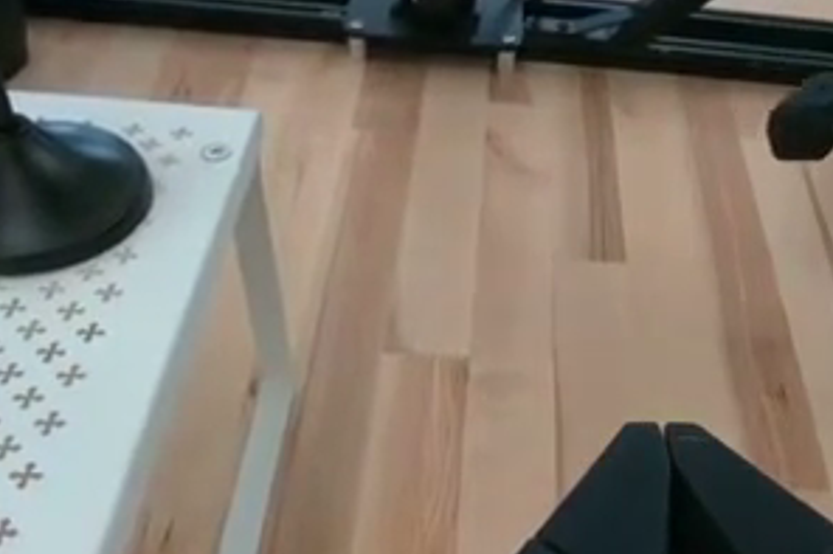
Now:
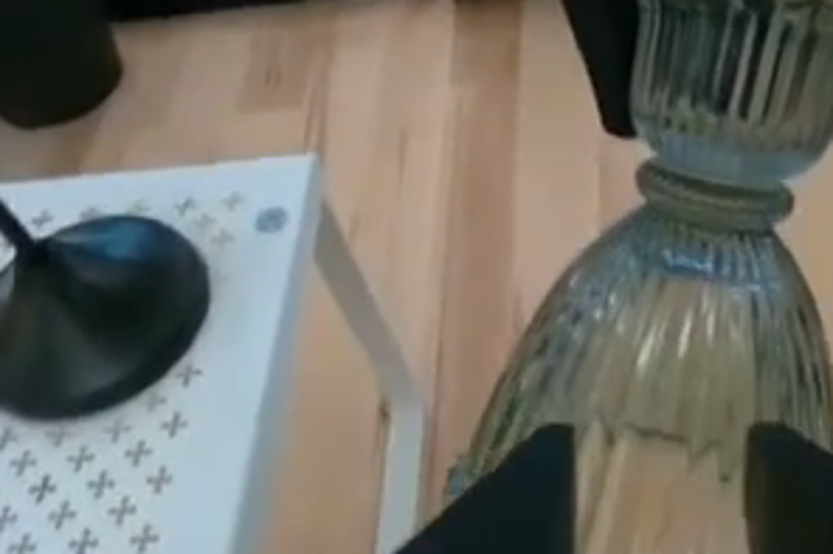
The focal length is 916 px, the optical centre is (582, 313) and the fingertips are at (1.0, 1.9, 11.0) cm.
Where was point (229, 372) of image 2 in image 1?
[164, 261]
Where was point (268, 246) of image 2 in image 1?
[211, 172]
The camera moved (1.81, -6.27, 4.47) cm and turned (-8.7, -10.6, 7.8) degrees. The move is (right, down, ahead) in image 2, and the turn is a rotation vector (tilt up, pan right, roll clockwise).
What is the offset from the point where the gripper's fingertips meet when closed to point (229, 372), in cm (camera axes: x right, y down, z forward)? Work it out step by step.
Same point in image 1: (164, 261)
Lens distortion: small
Without the rotation = (164, 261) rotated by (8.7, 10.6, -7.8) degrees = (338, 171)
Disparity in y = 171 − 372 = -201 px
Pixels from centre = 171 − 313 = -142 px
Depth = (focal length × move down − pixels from centre × move ahead) ÷ disparity = (916 × (-6.27) − (-142) × 4.47) ÷ (-201) = (-5743.32 − (-634.74)) ÷ (-201) = -5108.58 ÷ (-201) = 25.4 cm
Right of the camera = (x − centre x) × depth ÷ focal length = (229 − 582) × 25.4 ÷ 916 = -9.8 cm
Down from the camera = (y − centre y) × depth ÷ focal length = (372 − 313) × 25.4 ÷ 916 = 1.6 cm
Offset = (right, down, depth) − fingertips = (-9.8, 1.6, 25.4) − (1.0, 1.9, 11.0) = (-10.8, -0.3, 14.4) cm
Is that point where the fingertips would close? no
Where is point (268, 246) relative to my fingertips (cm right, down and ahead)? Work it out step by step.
Same point in image 1: (211, 172)
Lens distortion: small
Without the rotation = (211, 172) rotated by (8.7, 10.6, -7.8) degrees = (364, 78)
Disparity in y = 78 − 246 = -168 px
Pixels from centre = 78 − 313 = -235 px
Depth = (focal length × move down − pixels from centre × move ahead) ÷ disparity = (916 × (-6.27) − (-235) × 4.47) ÷ (-168) = (-5743.32 − (-1050.45)) ÷ (-168) = -4692.87 ÷ (-168) = 27.9 cm
Right of the camera = (x − centre x) × depth ÷ focal length = (268 − 582) × 27.9 ÷ 916 = -9.6 cm
Down from the camera = (y − centre y) × depth ÷ focal length = (246 − 313) × 27.9 ÷ 916 = -2.0 cm
Offset = (right, down, depth) − fingertips = (-9.6, -2.0, 27.9) − (1.0, 1.9, 11.0) = (-10.6, -3.9, 16.9) cm
Is that point where the fingertips would close? no
